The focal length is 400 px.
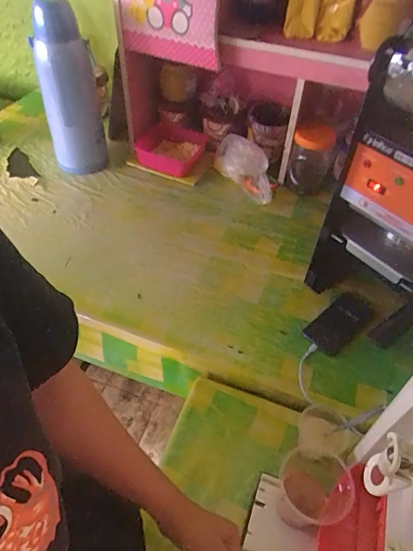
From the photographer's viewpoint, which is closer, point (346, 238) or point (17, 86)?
point (346, 238)

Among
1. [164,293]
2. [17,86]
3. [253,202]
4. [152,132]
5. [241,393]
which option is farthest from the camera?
[17,86]

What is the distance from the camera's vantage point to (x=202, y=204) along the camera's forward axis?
1.027 meters

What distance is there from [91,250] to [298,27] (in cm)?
68.2

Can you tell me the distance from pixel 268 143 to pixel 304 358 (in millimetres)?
618

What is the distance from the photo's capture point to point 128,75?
1031mm

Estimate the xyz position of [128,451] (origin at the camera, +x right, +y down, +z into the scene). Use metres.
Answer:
(-0.083, 0.187, 0.426)

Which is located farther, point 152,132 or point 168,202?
point 152,132

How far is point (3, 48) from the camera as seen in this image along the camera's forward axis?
1419 mm

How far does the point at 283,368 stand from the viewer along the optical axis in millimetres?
715

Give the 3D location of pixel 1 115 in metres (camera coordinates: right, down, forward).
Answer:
(-0.675, -0.527, 1.320)

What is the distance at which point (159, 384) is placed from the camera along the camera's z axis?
0.833m

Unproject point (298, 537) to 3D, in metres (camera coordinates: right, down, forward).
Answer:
(0.128, 0.363, 0.555)

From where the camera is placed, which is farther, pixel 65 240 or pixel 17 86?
pixel 17 86

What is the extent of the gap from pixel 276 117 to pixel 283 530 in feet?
2.894

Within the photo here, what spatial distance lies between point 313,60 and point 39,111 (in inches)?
35.05

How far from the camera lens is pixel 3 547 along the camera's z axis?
19.1 cm

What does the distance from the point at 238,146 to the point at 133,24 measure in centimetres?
35.7

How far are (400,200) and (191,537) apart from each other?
0.529 m

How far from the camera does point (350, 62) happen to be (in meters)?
0.832

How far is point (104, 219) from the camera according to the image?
97.1 centimetres

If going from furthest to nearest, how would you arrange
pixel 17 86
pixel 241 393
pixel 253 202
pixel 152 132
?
pixel 17 86
pixel 152 132
pixel 253 202
pixel 241 393

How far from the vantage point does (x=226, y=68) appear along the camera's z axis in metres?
0.975
